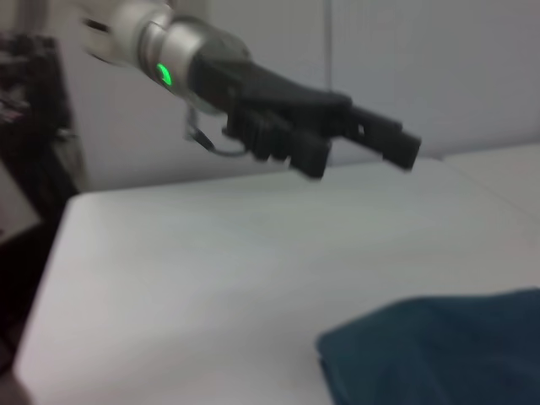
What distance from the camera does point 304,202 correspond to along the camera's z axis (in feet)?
2.316

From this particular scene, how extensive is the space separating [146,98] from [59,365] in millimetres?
437

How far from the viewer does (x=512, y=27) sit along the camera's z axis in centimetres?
83.8

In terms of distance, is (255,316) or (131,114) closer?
(255,316)

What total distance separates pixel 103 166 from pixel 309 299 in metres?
0.434

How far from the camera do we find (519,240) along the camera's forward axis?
0.588m

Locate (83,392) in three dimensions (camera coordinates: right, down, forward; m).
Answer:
(-0.146, 0.144, 0.396)

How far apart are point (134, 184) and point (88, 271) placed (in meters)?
0.270

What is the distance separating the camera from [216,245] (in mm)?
594

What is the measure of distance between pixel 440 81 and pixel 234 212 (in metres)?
0.428

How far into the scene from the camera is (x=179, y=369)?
0.414 metres

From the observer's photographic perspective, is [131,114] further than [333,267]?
Yes

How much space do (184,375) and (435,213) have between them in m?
0.394

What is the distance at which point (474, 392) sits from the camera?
38.1cm

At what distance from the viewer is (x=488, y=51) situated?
2.781ft

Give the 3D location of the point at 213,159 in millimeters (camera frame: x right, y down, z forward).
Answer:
(-98, -73, 819)

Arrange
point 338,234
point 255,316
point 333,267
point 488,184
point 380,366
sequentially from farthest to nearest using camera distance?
point 488,184 → point 338,234 → point 333,267 → point 255,316 → point 380,366

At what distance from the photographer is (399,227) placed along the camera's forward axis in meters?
0.627

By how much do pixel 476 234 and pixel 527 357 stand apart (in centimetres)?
21.8

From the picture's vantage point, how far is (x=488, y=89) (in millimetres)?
877

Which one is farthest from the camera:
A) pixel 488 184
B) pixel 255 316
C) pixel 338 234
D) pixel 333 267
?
pixel 488 184

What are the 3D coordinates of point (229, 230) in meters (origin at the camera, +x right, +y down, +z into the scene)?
(-0.056, 0.032, 0.630)

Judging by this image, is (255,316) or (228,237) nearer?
(255,316)
